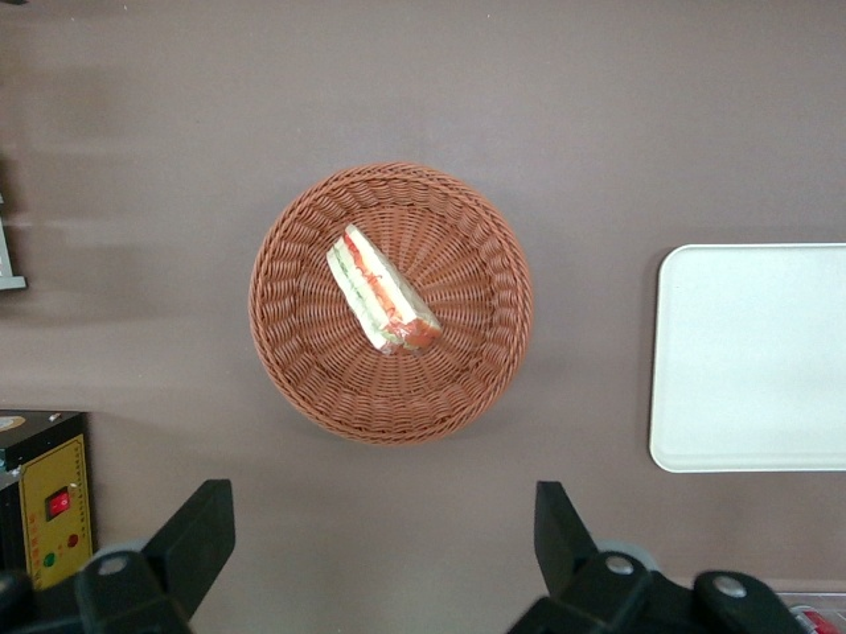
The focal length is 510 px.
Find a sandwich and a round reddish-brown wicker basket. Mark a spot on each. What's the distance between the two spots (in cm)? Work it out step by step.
Sandwich: pixel (381, 295), depth ≈ 47.6 cm
Round reddish-brown wicker basket: pixel (304, 370), depth ≈ 56.9 cm
Gap across the image ≈ 12.2 cm
Depth gap = 56.9 - 47.6 = 9.3 cm
Straight-line distance = √(gap across the image² + depth gap²) = √(12.2² + 9.3²) = 15.3 cm
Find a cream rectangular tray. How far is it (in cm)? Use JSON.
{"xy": [754, 357], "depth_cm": 58.8}
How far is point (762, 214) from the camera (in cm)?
56.6
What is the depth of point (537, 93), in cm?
55.1
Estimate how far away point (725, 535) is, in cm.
61.9
